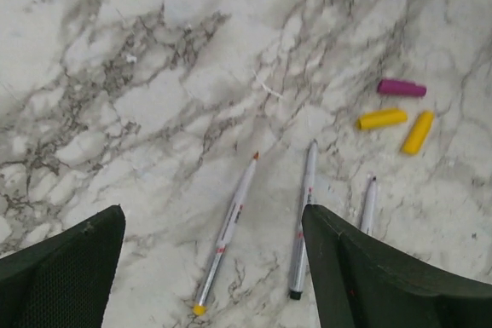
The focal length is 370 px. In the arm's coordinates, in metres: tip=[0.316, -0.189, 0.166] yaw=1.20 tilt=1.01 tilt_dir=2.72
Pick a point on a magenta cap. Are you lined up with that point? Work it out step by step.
Magenta cap: at (400, 88)
Spot straight below the gripper: (205, 215)
Gap right in the picture ≈ 0.165 m
Gap up in the picture ≈ 0.107 m
Picture right, in the arm's axes = (cos(yaw), sin(yaw)) = (cos(1.20), sin(1.20)) = (0.362, 0.932)
Picture up, in the arm's axes = (-sin(yaw), cos(yaw)) = (-0.932, 0.362)
Move = gap right × picture right + gap up × picture up = 0.165 × (0.362, 0.932) + 0.107 × (-0.932, 0.362) = (-0.040, 0.193) m
Target = tip + move = (0.316, -0.189) + (-0.040, 0.193) = (0.276, 0.004) m
Distance to move = √((-0.040)² + 0.193²) = 0.197 m
Lined up (within 0.02 m)? 0.197 ≥ 0.02, so no
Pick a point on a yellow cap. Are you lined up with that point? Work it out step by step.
Yellow cap: at (390, 116)
Spot straight below the gripper: (205, 215)
Gap right in the picture ≈ 0.155 m
Gap up in the picture ≈ 0.082 m
Picture right, in the arm's axes = (cos(yaw), sin(yaw)) = (cos(1.20), sin(1.20)) = (0.362, 0.932)
Picture up, in the arm's axes = (-sin(yaw), cos(yaw)) = (-0.932, 0.362)
Move = gap right × picture right + gap up × picture up = 0.155 × (0.362, 0.932) + 0.082 × (-0.932, 0.362) = (-0.020, 0.174) m
Target = tip + move = (0.316, -0.189) + (-0.020, 0.174) = (0.296, -0.015) m
Distance to move = √((-0.020)² + 0.174²) = 0.175 m
Lined up (within 0.02 m)? 0.175 ≥ 0.02, so no
